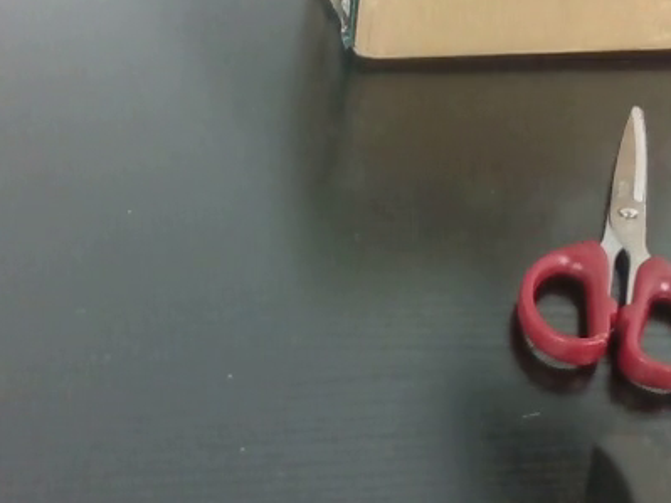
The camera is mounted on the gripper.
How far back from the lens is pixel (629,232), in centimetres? 37.9 centimetres
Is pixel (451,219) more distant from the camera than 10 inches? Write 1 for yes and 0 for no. 1
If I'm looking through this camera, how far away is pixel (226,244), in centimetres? 35.9 centimetres
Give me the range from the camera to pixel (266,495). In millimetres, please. 275 millimetres
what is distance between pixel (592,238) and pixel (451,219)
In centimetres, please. 5.3 centimetres
